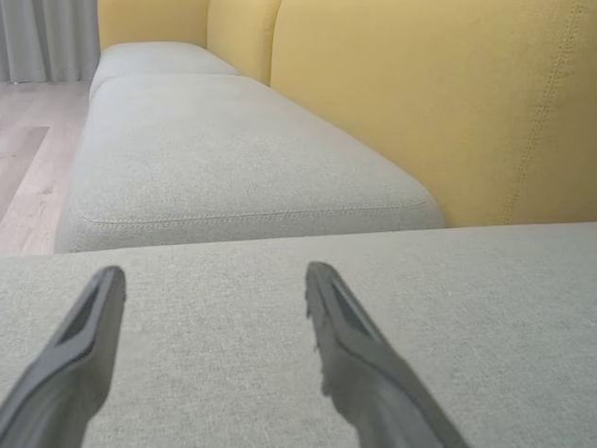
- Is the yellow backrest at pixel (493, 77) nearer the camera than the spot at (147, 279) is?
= nope
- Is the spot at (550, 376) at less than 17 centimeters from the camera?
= nope
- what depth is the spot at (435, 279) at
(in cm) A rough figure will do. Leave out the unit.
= 41
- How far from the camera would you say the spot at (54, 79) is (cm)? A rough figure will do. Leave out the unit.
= 329
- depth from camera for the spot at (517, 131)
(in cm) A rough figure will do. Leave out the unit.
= 68
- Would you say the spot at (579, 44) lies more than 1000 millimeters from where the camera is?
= nope
